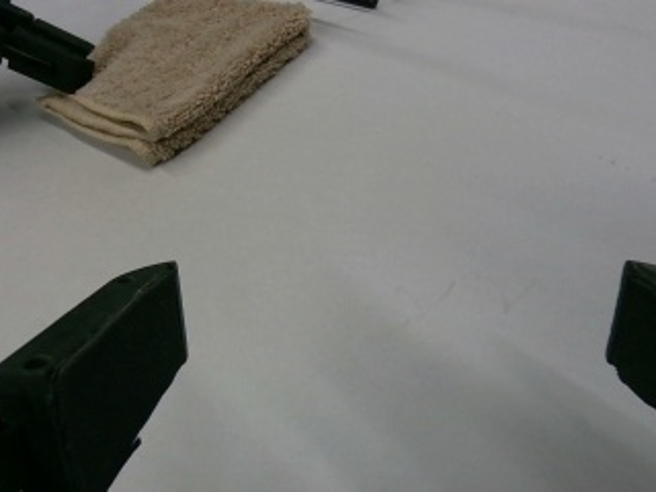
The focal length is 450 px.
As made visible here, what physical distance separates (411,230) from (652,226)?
0.08 metres

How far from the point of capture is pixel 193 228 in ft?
0.63

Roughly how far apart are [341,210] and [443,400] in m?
0.08

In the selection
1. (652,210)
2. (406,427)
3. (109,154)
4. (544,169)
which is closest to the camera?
(406,427)

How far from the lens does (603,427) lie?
0.11m

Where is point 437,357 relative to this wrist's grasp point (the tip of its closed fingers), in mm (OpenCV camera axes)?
(17, 27, 19)

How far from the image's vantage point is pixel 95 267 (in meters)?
0.19

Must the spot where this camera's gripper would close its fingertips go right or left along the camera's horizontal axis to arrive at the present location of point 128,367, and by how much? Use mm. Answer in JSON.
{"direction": "left", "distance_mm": 48}

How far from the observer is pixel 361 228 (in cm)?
16.9

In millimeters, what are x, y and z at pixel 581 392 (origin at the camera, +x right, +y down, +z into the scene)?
(67, 39, 114)

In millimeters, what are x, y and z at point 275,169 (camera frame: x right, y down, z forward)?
(-23, -35, 203)

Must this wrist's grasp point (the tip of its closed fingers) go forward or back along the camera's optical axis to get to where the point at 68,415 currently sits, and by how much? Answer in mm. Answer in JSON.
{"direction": "back", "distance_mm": 51}

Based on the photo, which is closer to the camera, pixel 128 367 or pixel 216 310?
pixel 128 367

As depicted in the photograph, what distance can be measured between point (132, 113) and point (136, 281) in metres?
0.17

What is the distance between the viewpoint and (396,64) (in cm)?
23.2

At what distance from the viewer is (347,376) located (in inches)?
5.30

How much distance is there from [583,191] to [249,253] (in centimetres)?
12.6

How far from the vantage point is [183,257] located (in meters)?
0.18

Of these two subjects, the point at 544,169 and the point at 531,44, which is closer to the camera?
the point at 544,169

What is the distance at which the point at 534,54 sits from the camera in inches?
8.24

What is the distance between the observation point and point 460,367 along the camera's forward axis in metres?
0.13

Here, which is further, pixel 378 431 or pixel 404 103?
pixel 404 103

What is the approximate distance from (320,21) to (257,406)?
24.2 centimetres

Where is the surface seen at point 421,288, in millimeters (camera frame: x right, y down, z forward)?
(31, 14, 146)

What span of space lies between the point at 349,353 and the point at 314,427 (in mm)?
24

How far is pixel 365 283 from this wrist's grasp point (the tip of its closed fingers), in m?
0.04

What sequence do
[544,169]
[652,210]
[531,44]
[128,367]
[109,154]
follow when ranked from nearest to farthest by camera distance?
[128,367], [652,210], [544,169], [531,44], [109,154]
